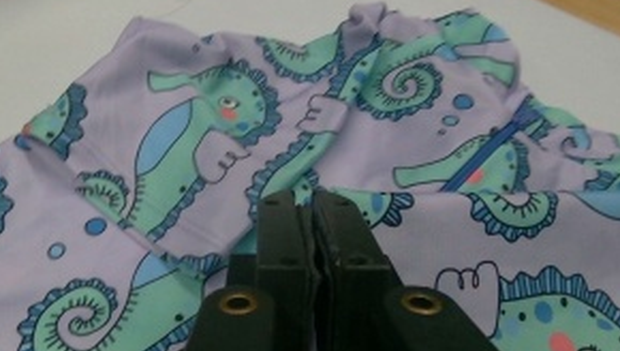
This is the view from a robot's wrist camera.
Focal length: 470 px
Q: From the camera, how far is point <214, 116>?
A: roughly 7.7 inches
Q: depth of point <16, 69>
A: roughly 8.8 inches
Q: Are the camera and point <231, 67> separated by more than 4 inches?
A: yes
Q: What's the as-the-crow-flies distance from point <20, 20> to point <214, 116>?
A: roughly 5.8 inches
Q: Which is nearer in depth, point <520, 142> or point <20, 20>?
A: point <520, 142>
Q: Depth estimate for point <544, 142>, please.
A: roughly 8.4 inches
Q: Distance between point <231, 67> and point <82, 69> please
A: roughly 3.1 inches
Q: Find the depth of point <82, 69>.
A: roughly 9.0 inches
